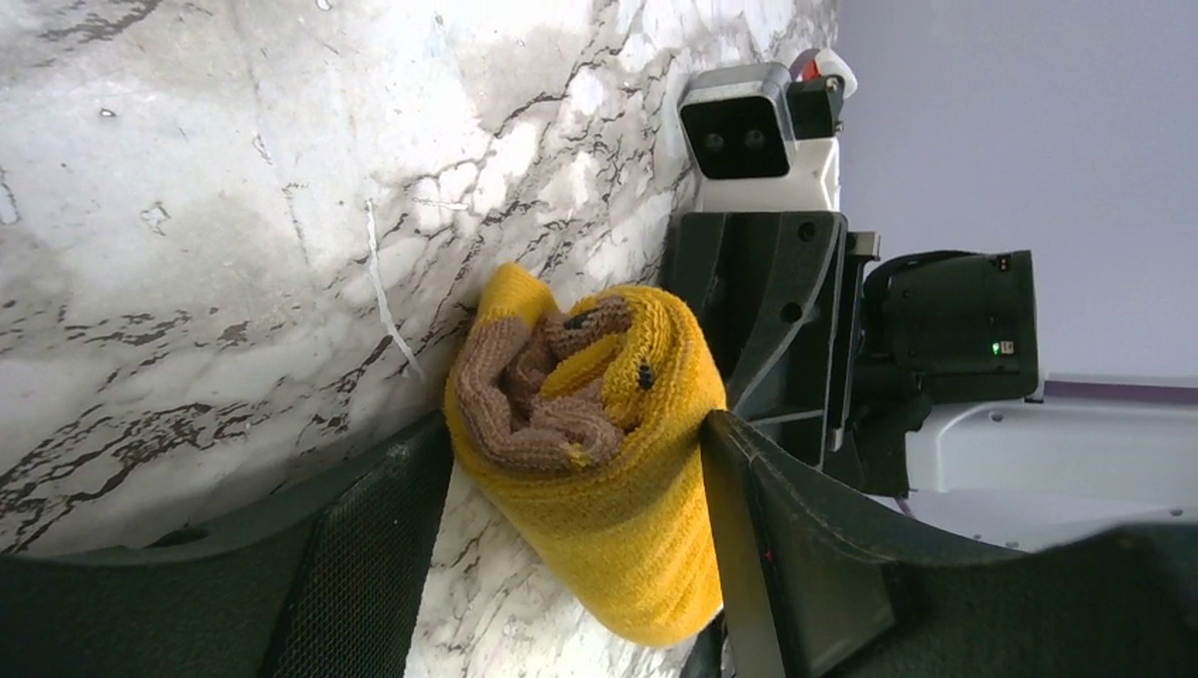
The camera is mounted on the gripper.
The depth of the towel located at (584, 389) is 14.2 cm.
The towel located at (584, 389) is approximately 5.6 cm in width.
